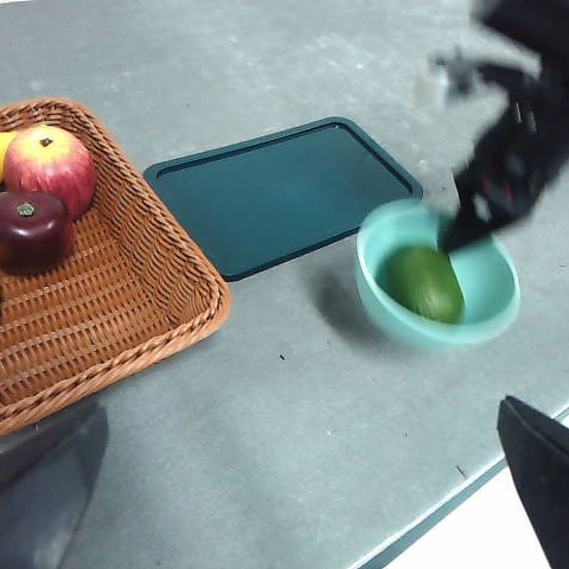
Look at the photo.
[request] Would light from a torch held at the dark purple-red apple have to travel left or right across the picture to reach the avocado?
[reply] right
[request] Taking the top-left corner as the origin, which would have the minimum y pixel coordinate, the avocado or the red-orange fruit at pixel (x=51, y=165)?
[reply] the red-orange fruit
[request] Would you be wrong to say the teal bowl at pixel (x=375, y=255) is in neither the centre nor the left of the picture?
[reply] no
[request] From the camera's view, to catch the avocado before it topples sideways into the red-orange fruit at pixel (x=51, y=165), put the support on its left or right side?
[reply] left
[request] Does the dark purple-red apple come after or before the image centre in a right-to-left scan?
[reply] after
